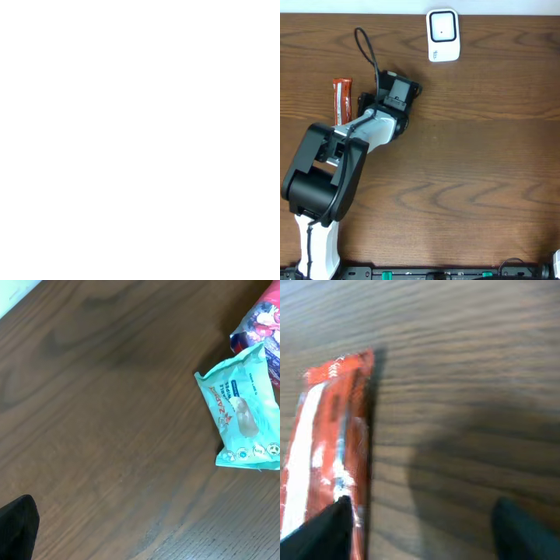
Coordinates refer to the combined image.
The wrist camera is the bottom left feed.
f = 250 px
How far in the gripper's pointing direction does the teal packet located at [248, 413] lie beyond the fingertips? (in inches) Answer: 6.0
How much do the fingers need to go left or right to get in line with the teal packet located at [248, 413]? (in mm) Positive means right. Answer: 87
